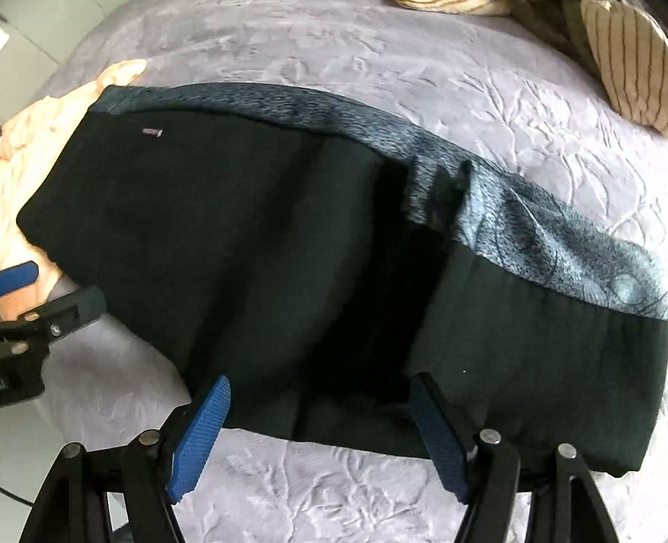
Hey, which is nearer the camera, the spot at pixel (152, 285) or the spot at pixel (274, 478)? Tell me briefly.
That would be the spot at pixel (274, 478).
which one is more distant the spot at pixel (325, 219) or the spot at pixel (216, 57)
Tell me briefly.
The spot at pixel (216, 57) is further.
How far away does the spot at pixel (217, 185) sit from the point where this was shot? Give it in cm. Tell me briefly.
Estimated at 19.8 cm.
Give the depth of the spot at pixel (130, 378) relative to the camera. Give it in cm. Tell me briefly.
It's 17.9 cm away.
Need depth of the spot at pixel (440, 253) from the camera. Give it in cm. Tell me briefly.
The spot at pixel (440, 253) sits about 17.4 cm away.
